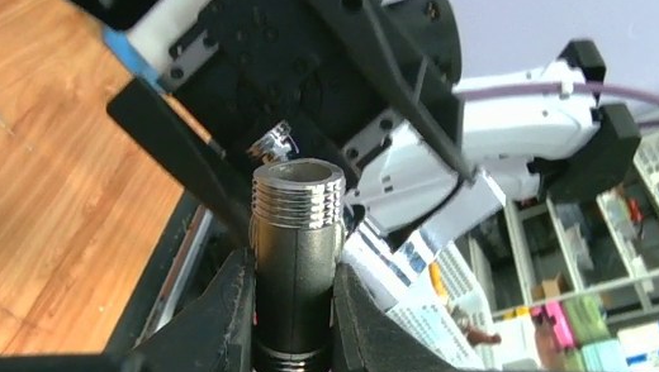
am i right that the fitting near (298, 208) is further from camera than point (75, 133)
Nope
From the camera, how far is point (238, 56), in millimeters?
Around 229 mm.
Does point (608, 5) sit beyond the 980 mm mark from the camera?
Nope
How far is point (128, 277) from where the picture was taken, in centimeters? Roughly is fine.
48 cm.
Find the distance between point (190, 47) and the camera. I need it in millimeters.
Its depth is about 231 mm.
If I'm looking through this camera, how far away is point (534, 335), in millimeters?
It's 3734 mm away.
